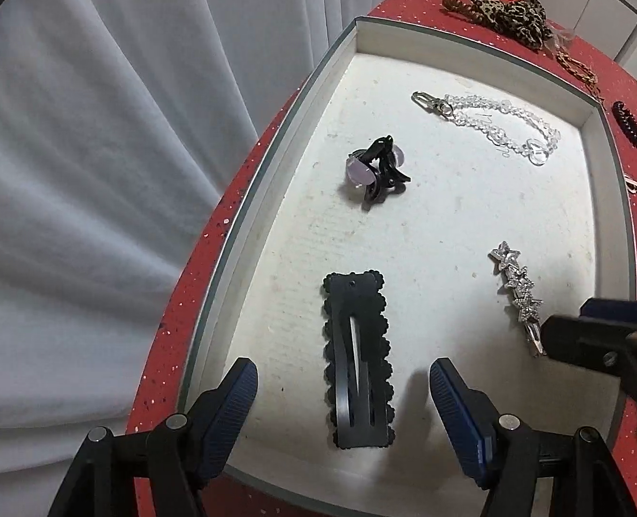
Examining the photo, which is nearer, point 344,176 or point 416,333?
point 416,333

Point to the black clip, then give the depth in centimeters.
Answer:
(358, 365), 12.4 centimeters

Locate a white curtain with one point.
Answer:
(76, 149)

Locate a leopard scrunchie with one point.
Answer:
(515, 15)

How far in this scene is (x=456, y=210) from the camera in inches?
5.70

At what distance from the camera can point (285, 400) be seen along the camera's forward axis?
0.422ft

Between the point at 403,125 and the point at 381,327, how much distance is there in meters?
0.12

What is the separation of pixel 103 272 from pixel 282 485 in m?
0.37

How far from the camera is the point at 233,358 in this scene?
5.44 inches

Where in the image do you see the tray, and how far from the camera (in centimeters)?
(263, 188), 13.6 centimeters

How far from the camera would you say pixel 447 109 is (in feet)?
0.55

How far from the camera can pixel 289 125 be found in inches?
5.58

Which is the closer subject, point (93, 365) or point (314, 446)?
point (314, 446)

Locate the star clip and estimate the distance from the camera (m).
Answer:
(518, 288), 0.127 m

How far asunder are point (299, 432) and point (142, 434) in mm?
78

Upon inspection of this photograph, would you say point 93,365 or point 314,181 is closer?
point 314,181

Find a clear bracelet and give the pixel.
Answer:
(493,123)

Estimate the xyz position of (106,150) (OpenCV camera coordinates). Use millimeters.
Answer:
(-246, -129, 261)

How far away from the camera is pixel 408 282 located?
0.14 metres

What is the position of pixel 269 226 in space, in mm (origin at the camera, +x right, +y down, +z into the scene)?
(-26, -17, 154)

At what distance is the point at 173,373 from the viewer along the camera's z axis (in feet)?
0.47

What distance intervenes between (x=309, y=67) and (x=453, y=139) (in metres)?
0.46

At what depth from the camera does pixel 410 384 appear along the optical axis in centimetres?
12.2
